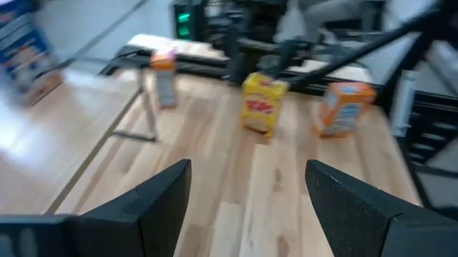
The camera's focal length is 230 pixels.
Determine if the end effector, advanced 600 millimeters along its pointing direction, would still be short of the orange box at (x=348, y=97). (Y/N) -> N
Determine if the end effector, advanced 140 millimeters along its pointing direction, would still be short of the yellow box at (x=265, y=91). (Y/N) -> Y
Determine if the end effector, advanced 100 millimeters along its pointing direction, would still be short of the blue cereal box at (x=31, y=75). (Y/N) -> Y
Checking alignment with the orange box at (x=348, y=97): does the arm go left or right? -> For the orange box at (x=348, y=97), it's right.
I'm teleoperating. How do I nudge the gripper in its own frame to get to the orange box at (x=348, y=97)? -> Go 213 millimeters right, 35 millimeters down and 337 millimeters forward.
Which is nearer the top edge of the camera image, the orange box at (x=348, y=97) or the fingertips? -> The orange box at (x=348, y=97) is nearer the top of the camera image than the fingertips.
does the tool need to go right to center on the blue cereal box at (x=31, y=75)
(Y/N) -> N
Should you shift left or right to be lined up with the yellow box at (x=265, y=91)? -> Right, as far as I can tell.
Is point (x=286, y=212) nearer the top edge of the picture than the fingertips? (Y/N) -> N.
